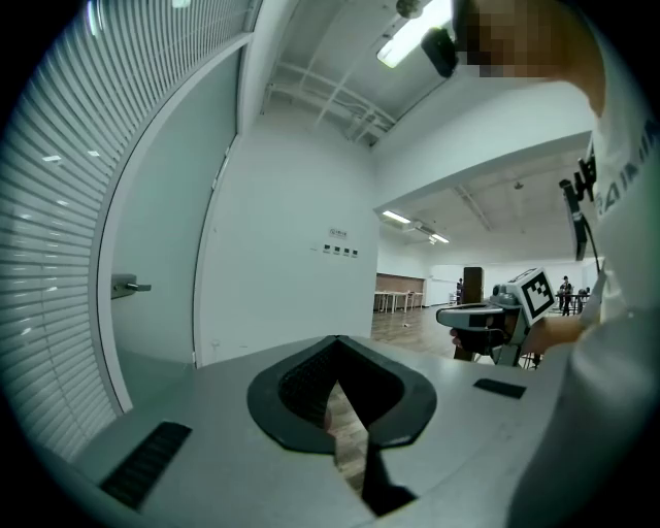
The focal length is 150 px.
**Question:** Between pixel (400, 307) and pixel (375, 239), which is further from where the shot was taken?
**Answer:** pixel (400, 307)

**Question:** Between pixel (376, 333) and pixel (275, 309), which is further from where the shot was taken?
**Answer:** pixel (376, 333)

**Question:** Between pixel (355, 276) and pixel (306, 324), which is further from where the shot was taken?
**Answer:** pixel (355, 276)

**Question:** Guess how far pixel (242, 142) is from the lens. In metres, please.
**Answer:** about 1.3 metres

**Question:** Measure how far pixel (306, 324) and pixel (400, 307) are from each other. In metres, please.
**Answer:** about 4.8 metres

